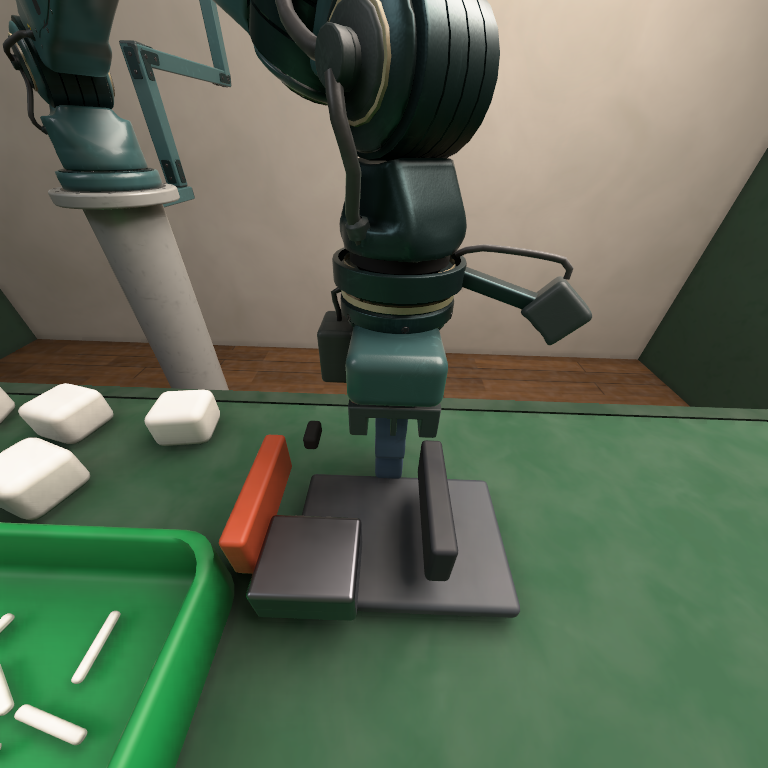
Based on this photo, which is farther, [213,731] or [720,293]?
[720,293]

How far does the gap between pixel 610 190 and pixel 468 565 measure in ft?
5.766

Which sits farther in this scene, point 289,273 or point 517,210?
point 289,273

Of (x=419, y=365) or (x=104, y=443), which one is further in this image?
(x=104, y=443)

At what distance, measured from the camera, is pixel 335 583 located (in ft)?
0.527

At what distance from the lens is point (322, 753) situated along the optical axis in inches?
5.79

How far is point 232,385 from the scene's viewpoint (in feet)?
5.191

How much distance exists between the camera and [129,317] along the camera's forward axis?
5.877 feet

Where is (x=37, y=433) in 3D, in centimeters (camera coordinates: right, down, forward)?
(-31.7, 4.5, 28.7)

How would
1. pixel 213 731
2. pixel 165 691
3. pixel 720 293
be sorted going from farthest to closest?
pixel 720 293 → pixel 213 731 → pixel 165 691

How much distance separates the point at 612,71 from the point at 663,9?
17.9 centimetres

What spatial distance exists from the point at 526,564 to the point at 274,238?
1.658 meters

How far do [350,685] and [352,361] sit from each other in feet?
0.561

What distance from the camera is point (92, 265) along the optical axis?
1.616 m

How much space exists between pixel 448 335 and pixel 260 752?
176.9cm

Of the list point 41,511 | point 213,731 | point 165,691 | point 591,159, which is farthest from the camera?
point 591,159

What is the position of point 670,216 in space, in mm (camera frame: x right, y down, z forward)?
(1283, -750, 1407)

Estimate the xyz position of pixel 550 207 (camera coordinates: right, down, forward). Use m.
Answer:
(0.742, -0.786, 1.399)

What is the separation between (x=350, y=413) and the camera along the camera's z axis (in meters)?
0.157

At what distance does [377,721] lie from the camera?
156 millimetres

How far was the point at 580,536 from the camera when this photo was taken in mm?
232

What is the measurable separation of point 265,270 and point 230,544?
1680 mm

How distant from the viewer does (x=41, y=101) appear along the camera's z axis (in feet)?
4.033
